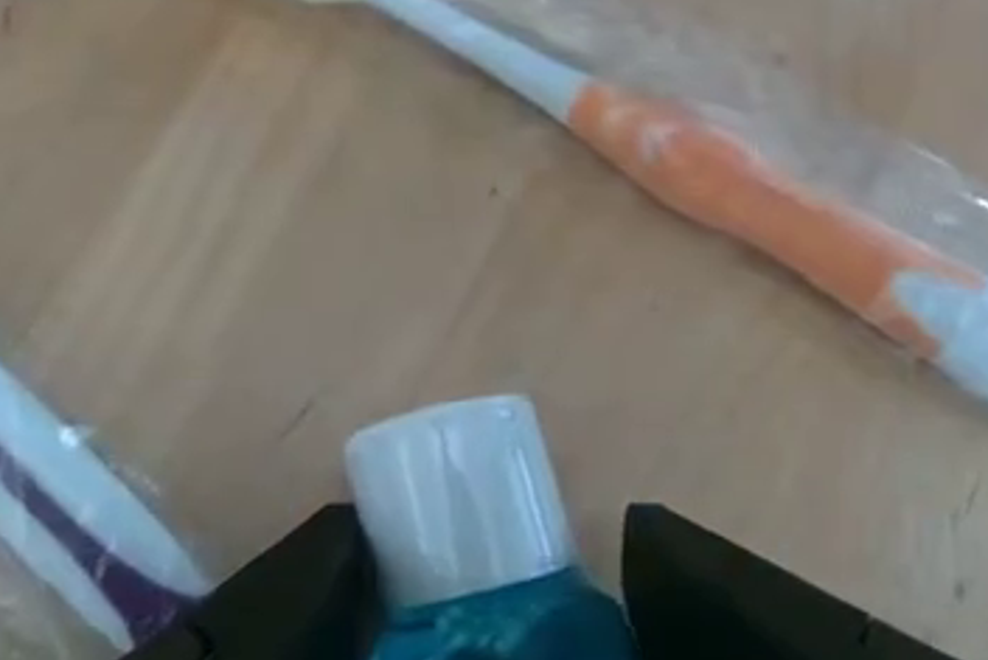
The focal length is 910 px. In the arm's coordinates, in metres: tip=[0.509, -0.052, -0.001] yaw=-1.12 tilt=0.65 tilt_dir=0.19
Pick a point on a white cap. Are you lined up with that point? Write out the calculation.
White cap: at (447, 467)
Spot straight below the gripper: (487, 535)
Offset right in the picture ≈ -0.009 m
Offset up in the picture ≈ 0.005 m
Picture right, in the arm's axes = (cos(yaw), sin(yaw)) = (cos(-1.12), sin(-1.12)) = (0.436, -0.900)
Picture up, in the arm's axes = (-sin(yaw), cos(yaw)) = (0.900, 0.436)
Move = offset right × picture right + offset up × picture up = -0.009 × (0.436, -0.900) + 0.005 × (0.900, 0.436) = (0.001, 0.010) m
New position = tip + move = (0.509, -0.052) + (0.001, 0.010) = (0.510, -0.042) m
Distance to move = √(0.001² + 0.010²) = 0.010 m
Lined up (within 0.02 m)? 0.010 < 0.02, so yes
